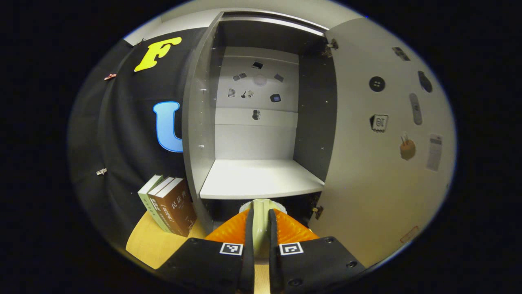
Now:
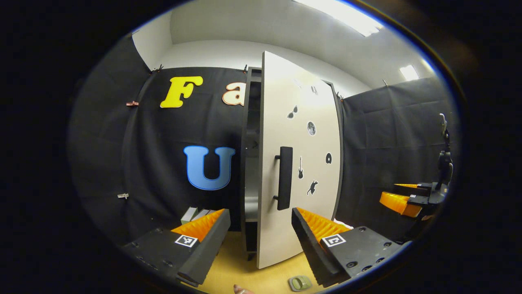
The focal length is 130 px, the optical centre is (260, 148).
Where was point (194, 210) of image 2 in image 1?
[157, 178]
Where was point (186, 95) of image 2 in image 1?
[161, 55]
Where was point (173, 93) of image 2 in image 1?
[149, 56]
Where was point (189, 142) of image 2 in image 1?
[160, 99]
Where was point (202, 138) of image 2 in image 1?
[174, 92]
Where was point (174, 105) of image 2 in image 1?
[148, 66]
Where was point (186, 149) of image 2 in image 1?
[155, 107]
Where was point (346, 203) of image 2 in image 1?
hidden
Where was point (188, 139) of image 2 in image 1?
[159, 96]
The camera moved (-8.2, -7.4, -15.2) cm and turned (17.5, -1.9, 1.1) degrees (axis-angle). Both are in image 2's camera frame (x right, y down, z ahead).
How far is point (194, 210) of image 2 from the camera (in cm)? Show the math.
Match in image 1: (157, 178)
Lens distortion: too large to triangulate
Depth by eye ≈ 51.2 cm
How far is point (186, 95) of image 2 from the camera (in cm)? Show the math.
Match in image 1: (161, 55)
Lens distortion: too large to triangulate
Depth by eye ≈ 75.7 cm
